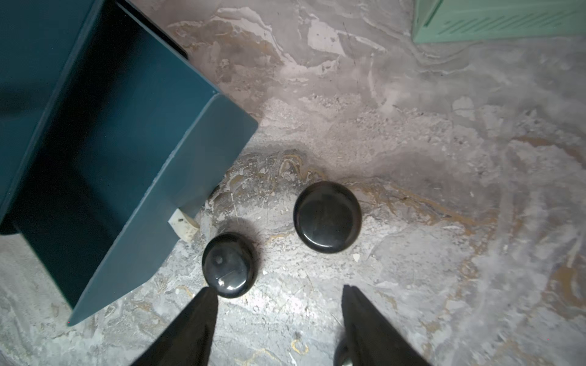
**Question:** Of the two, the spot at <399, 283> and the spot at <345, 308>, which one is farther back?
**Answer:** the spot at <399, 283>

**Question:** How much greater is the camera distance to the spot at <125, 312> than to the spot at <215, 313>? Roughly is fine.
**Answer:** ~13 centimeters

**Question:** Judge whether the spot at <349, 251> lies more than 30 centimeters away from the camera. True or false?
**Answer:** false

**Question:** Tell me the distance from the camera to the spot at <370, 47>. Roughly is fine.
**Answer:** ~15 centimeters

**Question:** I want to know how far the spot at <524, 275> is from the camera. Roughly is fine.
**Answer:** ~13 centimeters

**Question:** Between the spot at <370, 47> and the spot at <345, 308>, how far is it? Roughly is fine.
**Answer:** ~16 centimeters

